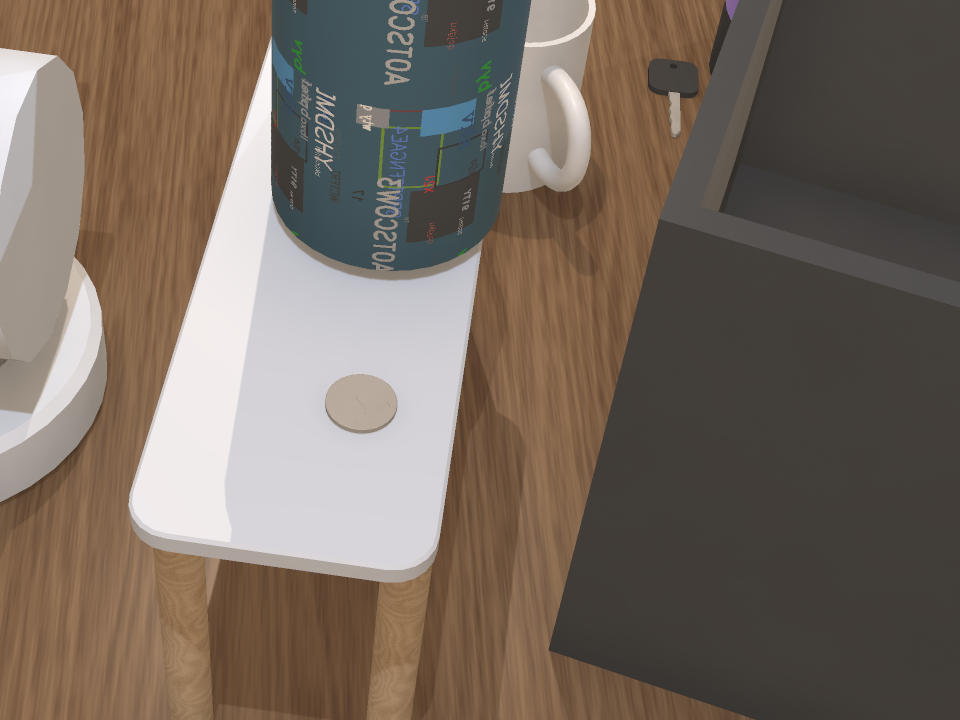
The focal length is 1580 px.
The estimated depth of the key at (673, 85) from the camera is 31 in.
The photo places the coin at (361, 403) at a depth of 18 in.
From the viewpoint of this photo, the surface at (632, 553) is 21 in away.
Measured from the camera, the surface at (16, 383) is 23 in away.
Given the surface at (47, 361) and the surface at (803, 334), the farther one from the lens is the surface at (47, 361).
